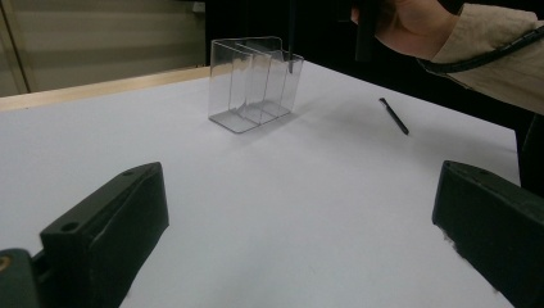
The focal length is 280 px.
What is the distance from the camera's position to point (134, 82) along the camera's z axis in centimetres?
47.9

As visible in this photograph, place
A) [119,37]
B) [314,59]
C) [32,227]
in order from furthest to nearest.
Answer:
[119,37] → [314,59] → [32,227]

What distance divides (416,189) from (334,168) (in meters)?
0.10

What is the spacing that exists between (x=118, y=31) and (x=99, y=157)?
1428mm

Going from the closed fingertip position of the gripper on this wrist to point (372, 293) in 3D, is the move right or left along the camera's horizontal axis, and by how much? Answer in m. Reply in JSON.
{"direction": "right", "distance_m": 0.061}

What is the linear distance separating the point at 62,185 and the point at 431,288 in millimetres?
306

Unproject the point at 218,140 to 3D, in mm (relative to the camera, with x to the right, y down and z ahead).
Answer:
(-63, -16, 333)

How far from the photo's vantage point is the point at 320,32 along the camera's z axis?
41.38 inches

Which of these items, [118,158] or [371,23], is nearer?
[118,158]

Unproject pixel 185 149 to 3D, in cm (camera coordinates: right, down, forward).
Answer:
(-9.4, -0.5, 30.6)

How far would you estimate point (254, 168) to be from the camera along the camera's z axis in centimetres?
29.7

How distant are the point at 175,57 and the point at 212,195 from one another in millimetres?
1683

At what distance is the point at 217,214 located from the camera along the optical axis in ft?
0.77

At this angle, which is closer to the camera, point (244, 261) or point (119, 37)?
point (244, 261)

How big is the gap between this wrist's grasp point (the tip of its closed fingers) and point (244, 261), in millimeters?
117

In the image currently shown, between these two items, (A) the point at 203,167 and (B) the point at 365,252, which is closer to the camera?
(B) the point at 365,252

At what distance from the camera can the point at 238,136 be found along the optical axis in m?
0.35

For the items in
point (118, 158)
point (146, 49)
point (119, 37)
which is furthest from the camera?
point (146, 49)

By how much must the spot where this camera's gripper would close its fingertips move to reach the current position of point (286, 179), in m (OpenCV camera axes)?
(0.006, 0.020, 0.180)

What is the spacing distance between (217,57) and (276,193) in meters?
0.17

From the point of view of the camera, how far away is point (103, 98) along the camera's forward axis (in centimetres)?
37.1

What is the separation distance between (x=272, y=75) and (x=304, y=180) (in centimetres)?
14.0

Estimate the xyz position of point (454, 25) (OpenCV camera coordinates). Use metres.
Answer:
(0.217, -0.152, 0.326)

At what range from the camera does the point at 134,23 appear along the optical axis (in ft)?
4.73

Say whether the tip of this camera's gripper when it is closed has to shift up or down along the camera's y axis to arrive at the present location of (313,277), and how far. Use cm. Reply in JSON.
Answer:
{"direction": "down", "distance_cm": 8.2}

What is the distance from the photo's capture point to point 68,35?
4.093 feet

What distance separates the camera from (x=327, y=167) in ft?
1.06
